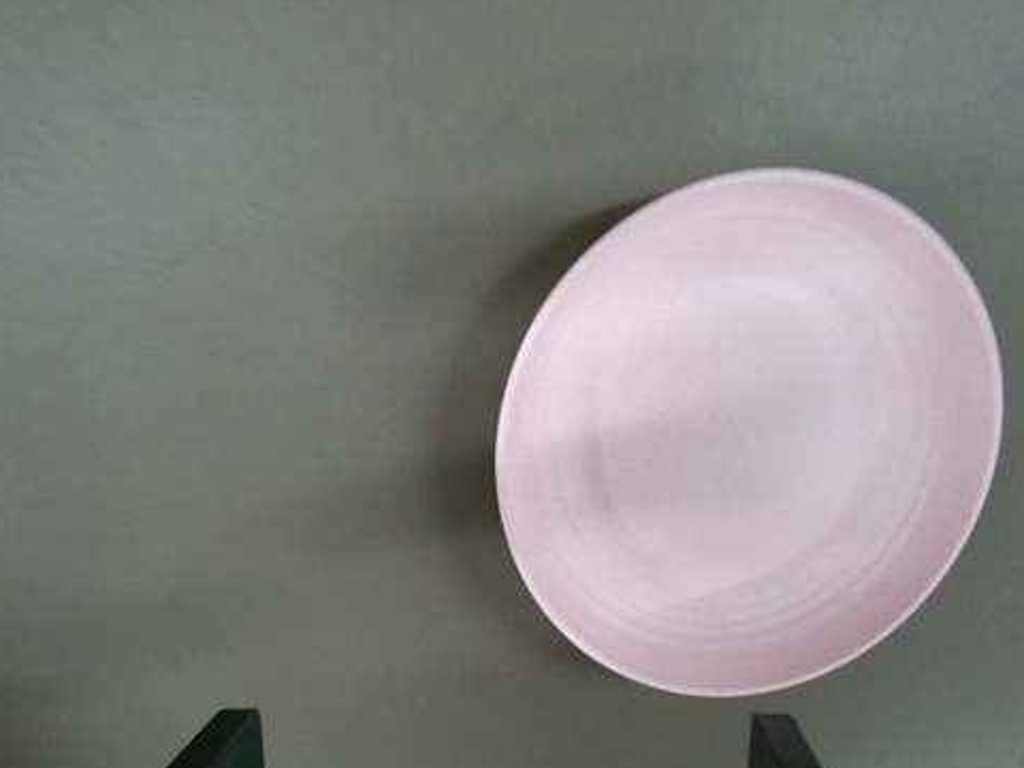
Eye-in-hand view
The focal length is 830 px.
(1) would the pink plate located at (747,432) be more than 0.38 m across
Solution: No.
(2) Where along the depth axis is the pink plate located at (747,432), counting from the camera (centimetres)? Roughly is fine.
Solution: 33 cm.
